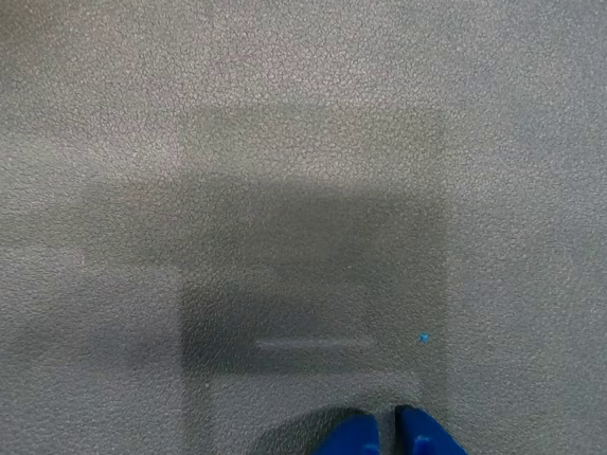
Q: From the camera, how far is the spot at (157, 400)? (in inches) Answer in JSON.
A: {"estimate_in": 3.4}
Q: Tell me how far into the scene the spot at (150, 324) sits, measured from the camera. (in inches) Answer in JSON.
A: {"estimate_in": 3.4}
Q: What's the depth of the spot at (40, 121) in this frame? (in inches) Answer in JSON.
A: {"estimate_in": 3.3}
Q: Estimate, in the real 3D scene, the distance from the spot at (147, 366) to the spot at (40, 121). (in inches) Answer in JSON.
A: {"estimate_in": 2.5}
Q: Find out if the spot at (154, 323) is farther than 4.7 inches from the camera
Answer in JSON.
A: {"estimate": false}
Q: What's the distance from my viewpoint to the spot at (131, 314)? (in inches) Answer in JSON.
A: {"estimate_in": 3.4}
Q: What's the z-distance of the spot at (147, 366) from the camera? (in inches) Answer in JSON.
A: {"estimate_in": 3.4}
